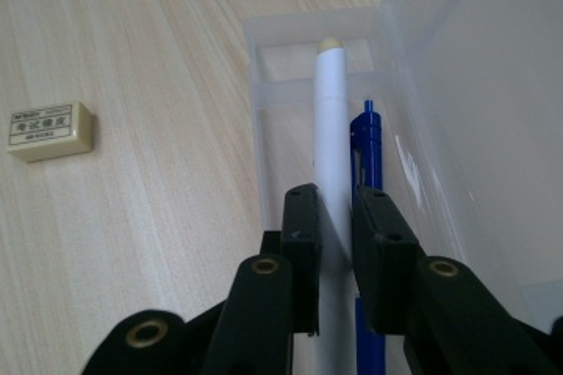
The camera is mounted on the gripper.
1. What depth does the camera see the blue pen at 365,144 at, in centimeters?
Approx. 15.8 cm.
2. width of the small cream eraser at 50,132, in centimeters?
Approx. 2.5 cm.
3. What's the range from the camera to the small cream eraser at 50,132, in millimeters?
Approx. 157 mm.
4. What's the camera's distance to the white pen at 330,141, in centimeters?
Approx. 9.5 cm.
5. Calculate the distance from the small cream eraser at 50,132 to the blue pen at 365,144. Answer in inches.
Approx. 5.8 in.
